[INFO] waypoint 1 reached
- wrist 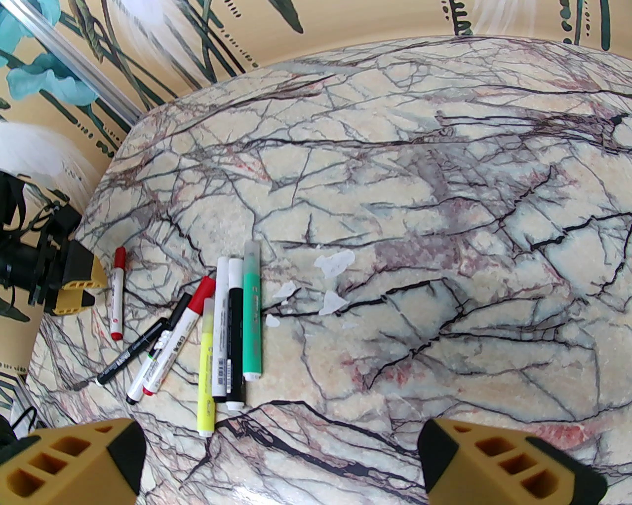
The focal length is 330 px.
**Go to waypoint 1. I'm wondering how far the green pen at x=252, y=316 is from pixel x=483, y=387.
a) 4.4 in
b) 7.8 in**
b

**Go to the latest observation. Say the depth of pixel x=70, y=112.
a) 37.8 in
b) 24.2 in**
b

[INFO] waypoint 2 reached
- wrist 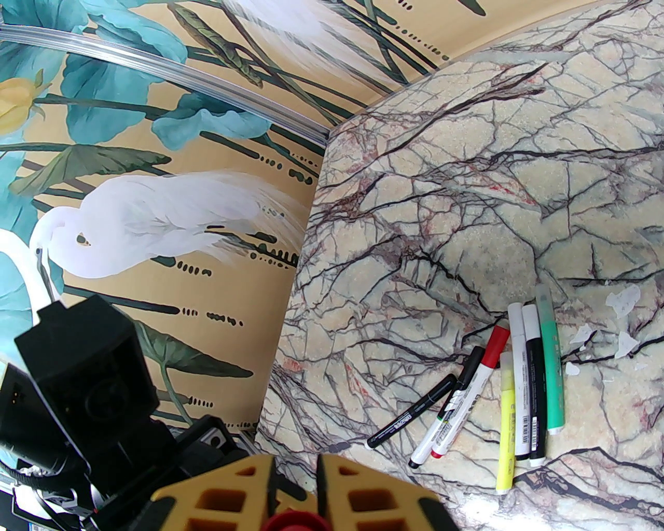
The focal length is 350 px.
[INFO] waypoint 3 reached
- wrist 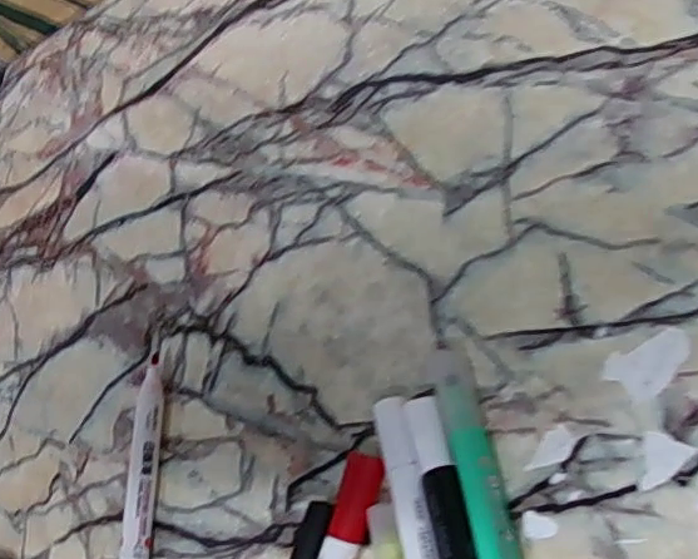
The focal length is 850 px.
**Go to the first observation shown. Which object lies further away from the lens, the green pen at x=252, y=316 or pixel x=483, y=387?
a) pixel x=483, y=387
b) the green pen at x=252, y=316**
b

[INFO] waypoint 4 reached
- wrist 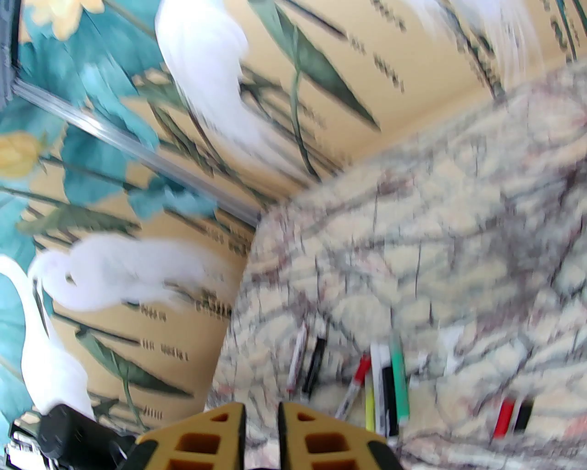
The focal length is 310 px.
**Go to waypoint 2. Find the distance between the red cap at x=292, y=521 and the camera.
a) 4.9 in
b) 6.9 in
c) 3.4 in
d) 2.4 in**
d

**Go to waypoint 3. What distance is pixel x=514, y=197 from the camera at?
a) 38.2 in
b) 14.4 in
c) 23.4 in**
b

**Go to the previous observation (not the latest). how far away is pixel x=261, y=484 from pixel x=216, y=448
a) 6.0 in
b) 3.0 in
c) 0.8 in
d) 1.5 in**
d

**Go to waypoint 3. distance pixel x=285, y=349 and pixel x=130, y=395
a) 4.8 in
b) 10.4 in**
a

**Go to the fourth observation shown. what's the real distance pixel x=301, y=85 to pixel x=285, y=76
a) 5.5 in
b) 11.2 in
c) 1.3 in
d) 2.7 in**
c

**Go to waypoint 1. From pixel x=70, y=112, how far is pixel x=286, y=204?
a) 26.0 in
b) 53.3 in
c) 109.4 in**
a

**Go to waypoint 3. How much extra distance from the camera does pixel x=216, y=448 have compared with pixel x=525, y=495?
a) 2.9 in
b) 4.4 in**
b

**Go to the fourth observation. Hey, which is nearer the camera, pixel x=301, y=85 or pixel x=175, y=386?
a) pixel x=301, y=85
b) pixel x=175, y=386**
a

